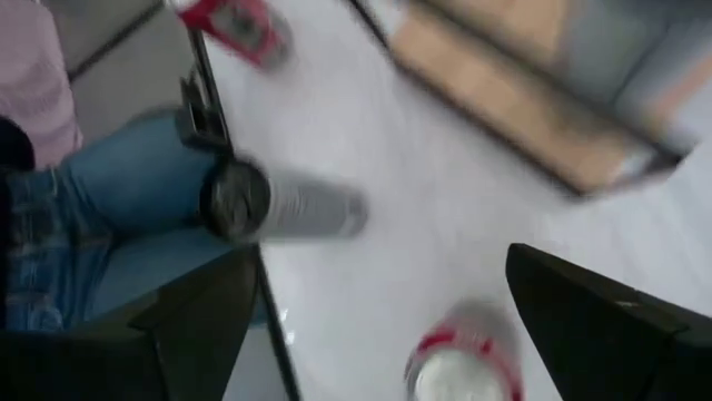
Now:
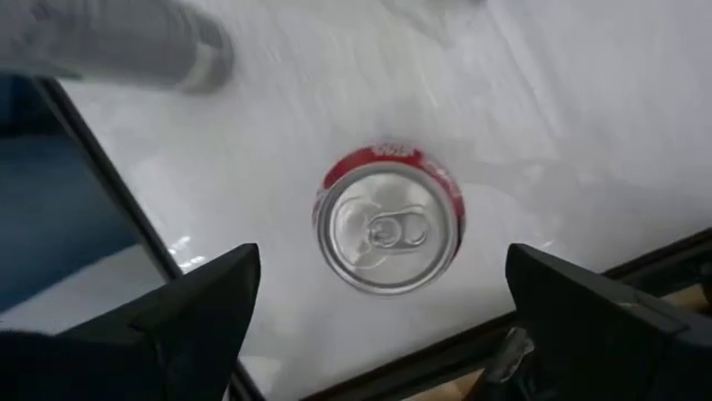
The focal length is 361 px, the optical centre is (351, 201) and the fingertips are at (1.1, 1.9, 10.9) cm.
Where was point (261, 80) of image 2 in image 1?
[386, 235]
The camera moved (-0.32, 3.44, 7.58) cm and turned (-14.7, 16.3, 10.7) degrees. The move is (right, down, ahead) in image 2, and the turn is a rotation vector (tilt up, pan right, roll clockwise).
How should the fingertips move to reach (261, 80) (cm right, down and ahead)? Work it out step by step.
Match in image 1: (386, 235)
Lens distortion: small
Without the rotation = (386, 235) rotated by (14.7, -16.3, -10.7) degrees = (279, 144)
Disparity in y = 144 - 80 = 64 px
Pixels from centre = 144 - 201 = -57 px
Depth = (focal length · move down - pixels from centre · move ahead) / disparity = (361 · 3.44 - (-57) · 7.58) / 64 = (1241.84 - (-432.06)) / 64 = 1673.9 / 64 = 26.2 cm
Right of the camera = (x - centre x) · depth / focal length = (261 - 351) · 26.2 / 361 = -6.5 cm
Down from the camera = (y - centre y) · depth / focal length = (80 - 201) · 26.2 / 361 = -8.8 cm
From the fingertips = (right, down, depth) - fingertips = (-6.5, -8.8, 26.2) - (1.1, 1.9, 10.9) = (-7.6, -10.7, 15.3) cm
Between the fingers? no
